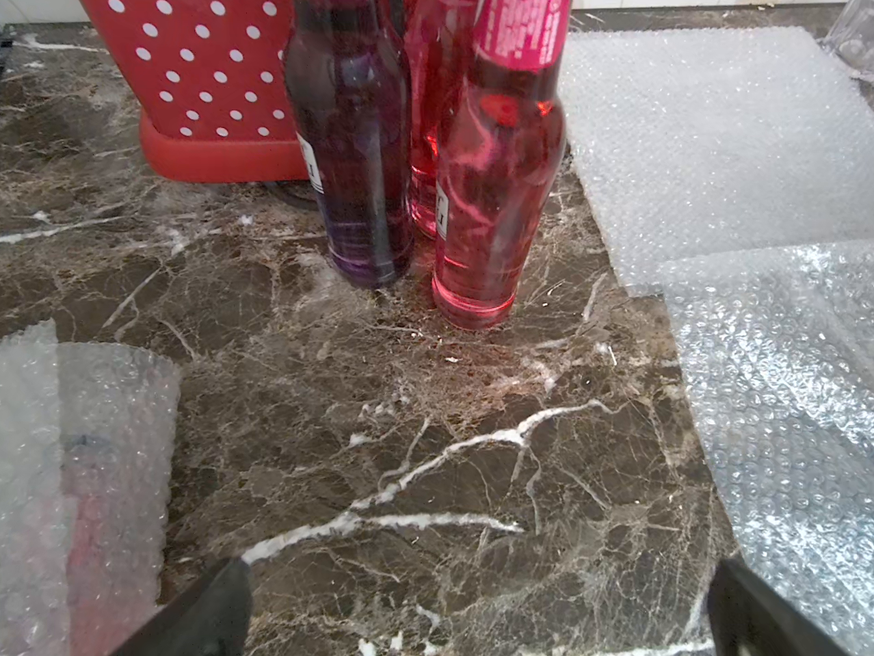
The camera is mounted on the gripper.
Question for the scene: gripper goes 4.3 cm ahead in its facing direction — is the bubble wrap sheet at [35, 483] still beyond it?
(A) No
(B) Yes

(B)

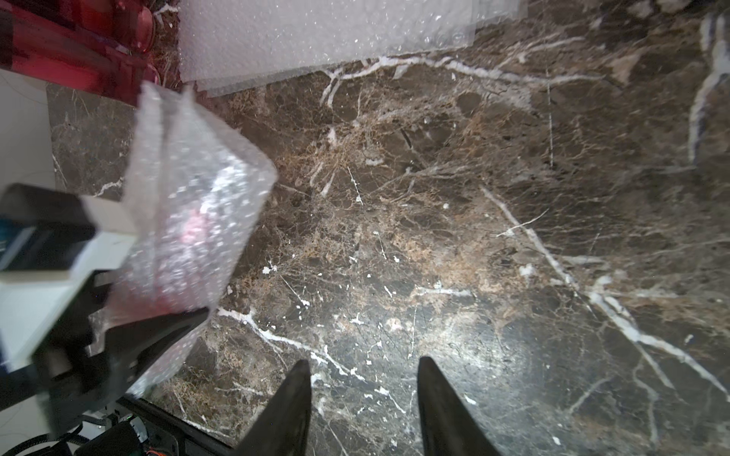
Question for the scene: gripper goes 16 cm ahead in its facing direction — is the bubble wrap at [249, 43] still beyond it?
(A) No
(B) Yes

(B)

